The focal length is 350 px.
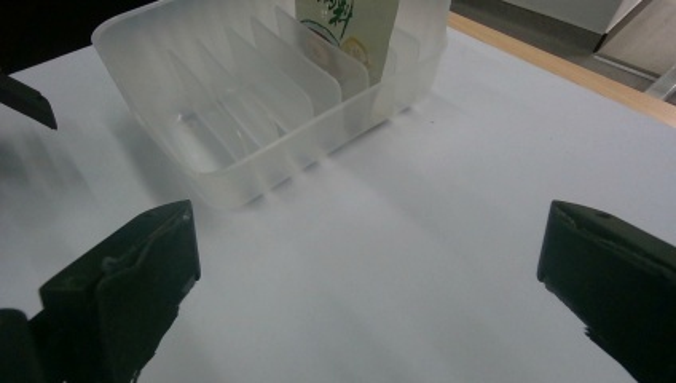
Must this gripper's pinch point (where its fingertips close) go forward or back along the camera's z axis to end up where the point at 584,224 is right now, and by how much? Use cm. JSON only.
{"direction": "back", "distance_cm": 3.9}

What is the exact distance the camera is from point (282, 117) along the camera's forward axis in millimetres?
294

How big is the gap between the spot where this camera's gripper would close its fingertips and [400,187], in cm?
14.8

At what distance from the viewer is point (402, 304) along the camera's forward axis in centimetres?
20.5

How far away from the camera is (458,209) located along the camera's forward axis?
0.791 ft

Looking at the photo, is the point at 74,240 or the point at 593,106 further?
the point at 593,106

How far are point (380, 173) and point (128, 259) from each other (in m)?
0.215

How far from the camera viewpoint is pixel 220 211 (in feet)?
0.823

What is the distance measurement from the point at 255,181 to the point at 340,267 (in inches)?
3.14

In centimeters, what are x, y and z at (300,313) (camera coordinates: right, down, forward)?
(-2.2, 7.2, 20.5)

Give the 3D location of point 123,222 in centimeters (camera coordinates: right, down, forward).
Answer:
(-15.5, 2.3, 25.0)

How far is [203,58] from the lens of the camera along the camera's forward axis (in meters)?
0.294

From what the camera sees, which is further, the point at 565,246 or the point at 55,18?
the point at 55,18

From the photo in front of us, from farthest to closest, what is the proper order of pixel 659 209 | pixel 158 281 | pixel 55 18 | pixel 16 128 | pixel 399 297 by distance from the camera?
pixel 55 18 → pixel 16 128 → pixel 659 209 → pixel 399 297 → pixel 158 281

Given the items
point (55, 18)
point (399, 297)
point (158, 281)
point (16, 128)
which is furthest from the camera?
point (55, 18)

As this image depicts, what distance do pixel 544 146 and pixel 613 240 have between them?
236mm

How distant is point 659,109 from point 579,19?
1376 mm

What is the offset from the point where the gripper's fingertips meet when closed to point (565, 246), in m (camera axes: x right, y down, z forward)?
(0.043, 0.006, -0.035)

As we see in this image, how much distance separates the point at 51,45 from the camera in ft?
1.587

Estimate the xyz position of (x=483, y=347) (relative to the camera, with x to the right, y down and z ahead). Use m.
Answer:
(0.080, 0.085, 0.188)

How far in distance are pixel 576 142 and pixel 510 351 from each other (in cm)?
18.0

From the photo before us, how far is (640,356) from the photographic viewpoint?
0.205 feet

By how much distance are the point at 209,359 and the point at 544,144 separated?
28.1 cm

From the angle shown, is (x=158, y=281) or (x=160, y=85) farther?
(x=160, y=85)

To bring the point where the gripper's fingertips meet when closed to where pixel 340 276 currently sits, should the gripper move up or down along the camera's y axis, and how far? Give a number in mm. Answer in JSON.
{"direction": "down", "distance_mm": 47}

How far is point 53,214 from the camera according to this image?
0.847 feet

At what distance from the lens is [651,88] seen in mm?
1195
